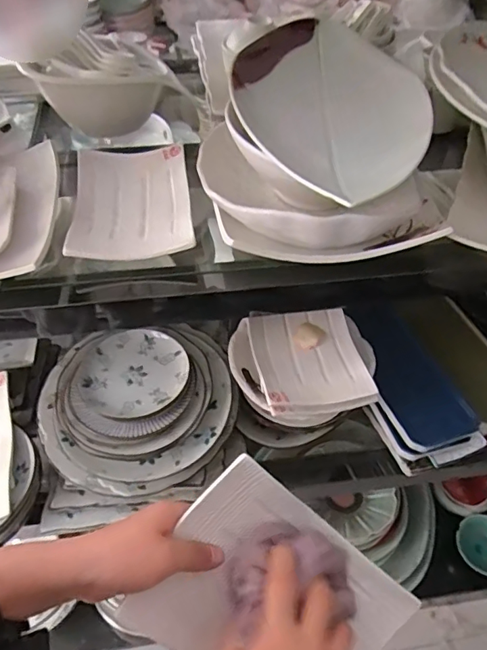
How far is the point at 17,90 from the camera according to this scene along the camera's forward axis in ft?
2.742

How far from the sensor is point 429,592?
1.225 metres

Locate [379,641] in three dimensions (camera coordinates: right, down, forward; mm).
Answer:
(115, 267, 428)

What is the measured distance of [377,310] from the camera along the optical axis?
2.518 feet

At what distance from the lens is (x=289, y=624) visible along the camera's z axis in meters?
0.344

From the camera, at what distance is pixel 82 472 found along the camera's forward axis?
69.2 cm

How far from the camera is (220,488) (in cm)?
38.4

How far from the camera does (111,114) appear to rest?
78.5cm

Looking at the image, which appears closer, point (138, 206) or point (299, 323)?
point (138, 206)

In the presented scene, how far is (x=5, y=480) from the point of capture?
2.342 feet

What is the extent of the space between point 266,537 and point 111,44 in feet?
2.504

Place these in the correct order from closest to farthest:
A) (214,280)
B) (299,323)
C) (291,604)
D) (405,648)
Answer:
(291,604) < (214,280) < (299,323) < (405,648)

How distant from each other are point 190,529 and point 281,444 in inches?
16.32

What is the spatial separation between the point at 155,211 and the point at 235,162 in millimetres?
122

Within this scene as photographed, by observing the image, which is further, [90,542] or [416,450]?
[416,450]

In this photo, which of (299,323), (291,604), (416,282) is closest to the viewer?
(291,604)

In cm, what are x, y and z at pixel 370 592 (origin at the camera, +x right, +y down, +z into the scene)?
(10.7, 22.4, 42.5)

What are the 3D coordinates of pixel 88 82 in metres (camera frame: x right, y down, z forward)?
(-0.217, -0.341, 0.712)

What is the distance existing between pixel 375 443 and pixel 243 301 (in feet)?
1.309

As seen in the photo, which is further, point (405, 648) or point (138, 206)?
point (405, 648)

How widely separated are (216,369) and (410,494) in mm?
618

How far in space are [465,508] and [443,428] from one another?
0.592 meters

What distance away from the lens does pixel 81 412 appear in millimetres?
674
